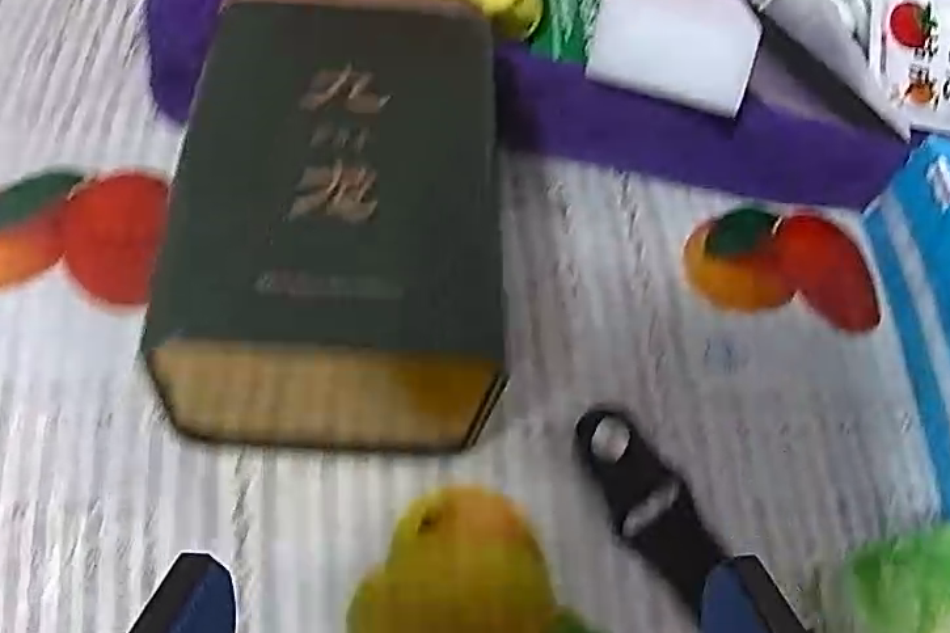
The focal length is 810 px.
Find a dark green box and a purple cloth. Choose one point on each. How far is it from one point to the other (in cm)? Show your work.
Dark green box: pixel (340, 223), depth: about 17.3 cm
Purple cloth: pixel (650, 115), depth: about 25.7 cm
Difference in the image plane: about 10.3 cm
Depth difference = 25.7 - 17.3 = 8.4 cm
Total distance = sqrt(difference in the image plane^2 + depth difference^2) = sqrt(10.3^2 + 8.4^2) = 13.3 cm
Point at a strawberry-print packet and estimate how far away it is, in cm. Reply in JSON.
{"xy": [936, 59], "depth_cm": 29.0}
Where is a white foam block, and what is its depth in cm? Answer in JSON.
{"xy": [674, 39], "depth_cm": 22.6}
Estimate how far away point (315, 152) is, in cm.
18.1
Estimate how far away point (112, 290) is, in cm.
22.4
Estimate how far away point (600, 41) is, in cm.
23.2
